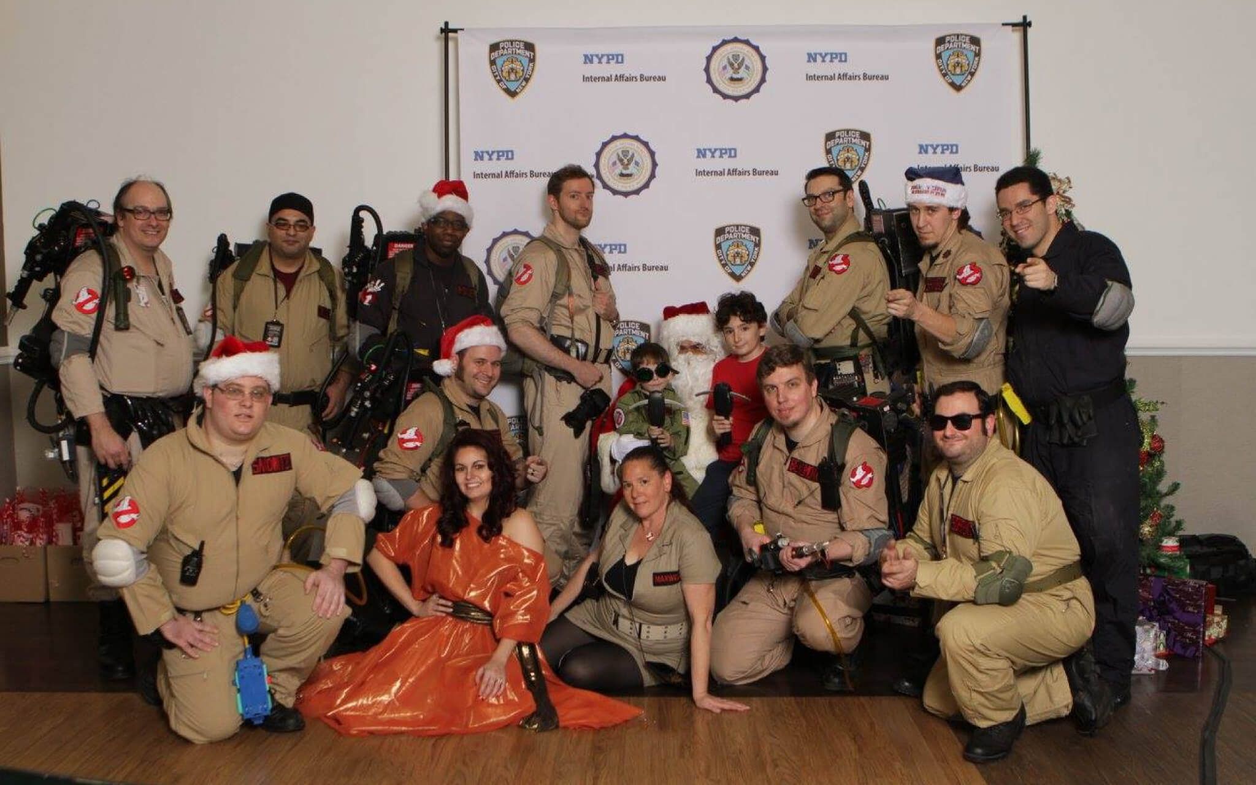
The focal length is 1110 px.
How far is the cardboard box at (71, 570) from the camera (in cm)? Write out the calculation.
Opposite edges: (68, 545), (68, 602)
True span ≈ 29.0 cm
Span in pixels = 602 − 545 = 57 px
Distance from the camera = focal length × true span ÷ span in pixels = 1110 × 29.0 ÷ 57 = 564.7 cm
